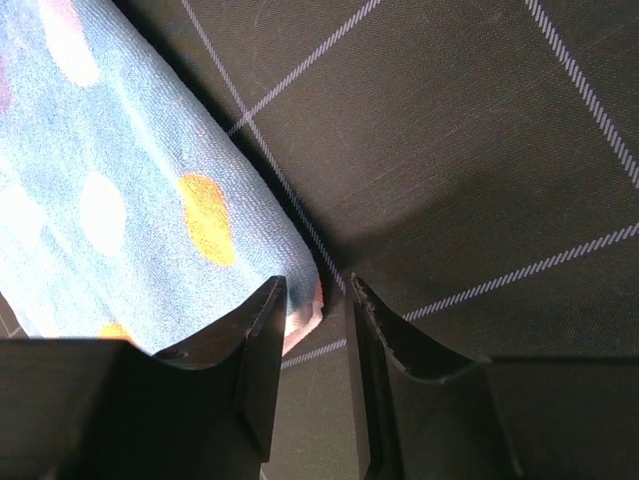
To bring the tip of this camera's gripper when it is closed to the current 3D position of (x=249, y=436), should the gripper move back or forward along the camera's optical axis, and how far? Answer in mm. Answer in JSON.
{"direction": "back", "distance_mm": 70}

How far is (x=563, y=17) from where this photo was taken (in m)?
0.115

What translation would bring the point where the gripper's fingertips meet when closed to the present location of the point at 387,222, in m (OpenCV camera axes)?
(0.029, -0.025, 0.005)

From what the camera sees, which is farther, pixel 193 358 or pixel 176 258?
pixel 176 258

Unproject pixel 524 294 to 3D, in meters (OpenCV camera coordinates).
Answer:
(0.071, 0.019, 0.136)

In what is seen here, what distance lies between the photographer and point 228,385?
6.1cm

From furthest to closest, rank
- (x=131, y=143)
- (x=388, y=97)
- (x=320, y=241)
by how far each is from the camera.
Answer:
(x=131, y=143) → (x=320, y=241) → (x=388, y=97)

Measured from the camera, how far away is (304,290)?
0.161m

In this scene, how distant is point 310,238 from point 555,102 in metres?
0.103

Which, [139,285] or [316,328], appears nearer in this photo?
[316,328]

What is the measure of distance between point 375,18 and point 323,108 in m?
0.037

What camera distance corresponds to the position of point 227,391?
0.060m

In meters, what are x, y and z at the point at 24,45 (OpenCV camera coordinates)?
(-0.170, -0.111, 0.222)

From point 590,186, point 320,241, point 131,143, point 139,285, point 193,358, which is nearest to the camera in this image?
point 193,358

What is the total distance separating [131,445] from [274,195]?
0.458ft

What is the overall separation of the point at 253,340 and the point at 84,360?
5.2 centimetres

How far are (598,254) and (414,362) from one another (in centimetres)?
9.0

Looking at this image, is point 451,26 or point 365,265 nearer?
point 451,26

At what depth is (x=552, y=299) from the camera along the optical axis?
0.133 metres

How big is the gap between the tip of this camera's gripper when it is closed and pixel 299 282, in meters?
0.012

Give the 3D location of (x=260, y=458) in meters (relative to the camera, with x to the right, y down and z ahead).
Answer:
(-0.015, 0.053, 0.095)

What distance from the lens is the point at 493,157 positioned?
0.432 ft

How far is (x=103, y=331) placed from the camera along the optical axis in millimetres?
253

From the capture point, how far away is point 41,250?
0.873ft

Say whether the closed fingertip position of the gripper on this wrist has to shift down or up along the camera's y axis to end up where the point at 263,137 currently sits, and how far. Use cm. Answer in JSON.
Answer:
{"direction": "up", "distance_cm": 6.3}

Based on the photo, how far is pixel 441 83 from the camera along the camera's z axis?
0.440ft
